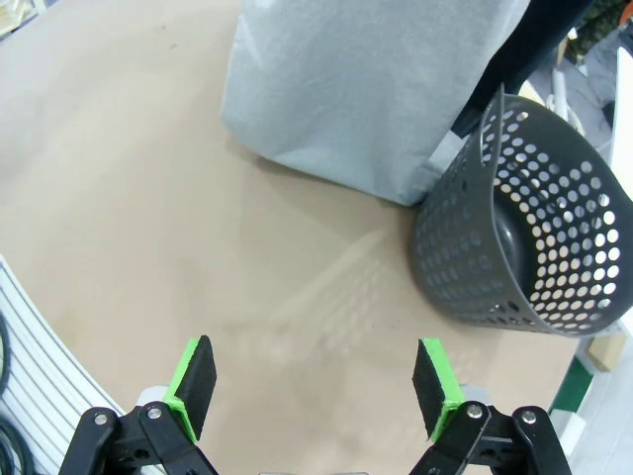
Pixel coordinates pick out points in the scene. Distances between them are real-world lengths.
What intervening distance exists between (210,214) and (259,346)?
169mm

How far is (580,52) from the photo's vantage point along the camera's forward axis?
2.143 metres

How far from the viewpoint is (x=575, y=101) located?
207.4 cm

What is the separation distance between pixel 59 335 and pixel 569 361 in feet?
2.435

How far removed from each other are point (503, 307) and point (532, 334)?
25.0 centimetres

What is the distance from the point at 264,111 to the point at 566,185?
35.5 centimetres

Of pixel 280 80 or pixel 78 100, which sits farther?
pixel 78 100

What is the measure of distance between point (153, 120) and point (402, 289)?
1.328 ft

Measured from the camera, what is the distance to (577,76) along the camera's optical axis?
2.191m

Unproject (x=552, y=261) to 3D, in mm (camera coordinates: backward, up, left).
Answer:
(-399, -19, -306)

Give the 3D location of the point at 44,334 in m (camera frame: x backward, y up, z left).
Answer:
(-0.344, -0.109, 0.339)

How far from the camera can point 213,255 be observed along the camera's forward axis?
0.411m

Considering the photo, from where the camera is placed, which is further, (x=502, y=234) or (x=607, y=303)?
(x=502, y=234)

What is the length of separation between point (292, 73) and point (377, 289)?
0.270 metres

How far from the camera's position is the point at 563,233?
1.241ft

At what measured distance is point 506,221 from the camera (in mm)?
459

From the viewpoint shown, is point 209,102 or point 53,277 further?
point 209,102

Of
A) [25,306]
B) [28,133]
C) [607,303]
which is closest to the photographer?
[607,303]

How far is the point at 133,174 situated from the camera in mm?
417

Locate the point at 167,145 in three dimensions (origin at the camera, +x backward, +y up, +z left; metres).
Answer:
(-0.435, 0.134, 0.198)

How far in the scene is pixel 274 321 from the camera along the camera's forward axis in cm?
40.6

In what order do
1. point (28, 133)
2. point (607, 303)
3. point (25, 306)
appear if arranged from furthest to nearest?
point (28, 133) → point (25, 306) → point (607, 303)

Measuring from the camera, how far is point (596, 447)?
1.090 metres
